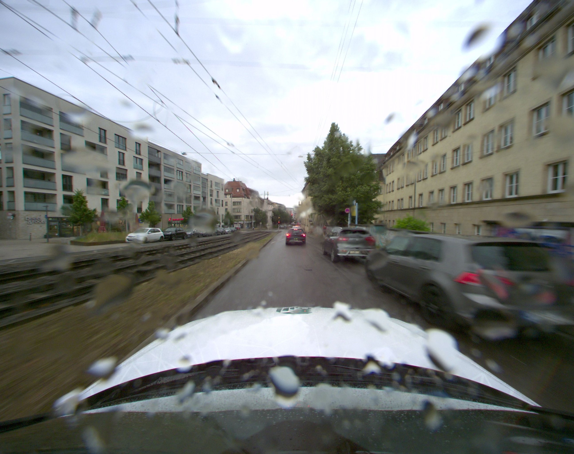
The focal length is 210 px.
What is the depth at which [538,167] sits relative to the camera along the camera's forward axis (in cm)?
1383

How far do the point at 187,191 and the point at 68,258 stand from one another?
2097 inches

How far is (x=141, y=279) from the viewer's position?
18.8ft

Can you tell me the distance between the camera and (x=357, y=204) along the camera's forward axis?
2439cm

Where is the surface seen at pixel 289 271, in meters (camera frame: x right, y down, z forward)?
(-0.07, 1.57, 7.43)

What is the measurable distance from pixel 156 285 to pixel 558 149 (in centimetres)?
2110

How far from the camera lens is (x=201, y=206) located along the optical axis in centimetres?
6452

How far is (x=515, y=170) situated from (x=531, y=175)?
4.53 ft

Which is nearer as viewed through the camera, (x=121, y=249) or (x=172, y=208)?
(x=121, y=249)

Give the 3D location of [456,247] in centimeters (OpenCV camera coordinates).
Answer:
(247, 32, 322)

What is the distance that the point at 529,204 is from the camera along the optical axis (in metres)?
14.4

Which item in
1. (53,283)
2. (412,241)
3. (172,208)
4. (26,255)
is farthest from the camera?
(172,208)

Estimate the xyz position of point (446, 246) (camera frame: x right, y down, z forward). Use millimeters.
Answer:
(2440, 326, 3359)

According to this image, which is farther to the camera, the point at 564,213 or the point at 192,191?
the point at 192,191

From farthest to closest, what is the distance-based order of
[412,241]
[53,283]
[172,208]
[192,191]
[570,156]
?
[192,191] > [172,208] > [570,156] > [53,283] > [412,241]

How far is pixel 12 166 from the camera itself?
26184 mm

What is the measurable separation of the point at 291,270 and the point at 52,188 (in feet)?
131

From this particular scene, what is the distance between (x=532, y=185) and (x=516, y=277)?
698 inches

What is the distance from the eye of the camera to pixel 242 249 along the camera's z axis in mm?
12668

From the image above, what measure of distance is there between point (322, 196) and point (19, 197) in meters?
36.8

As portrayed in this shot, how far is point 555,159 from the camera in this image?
12.8m

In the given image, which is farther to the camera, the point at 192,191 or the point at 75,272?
the point at 192,191

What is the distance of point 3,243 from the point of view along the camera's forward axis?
78.1 feet
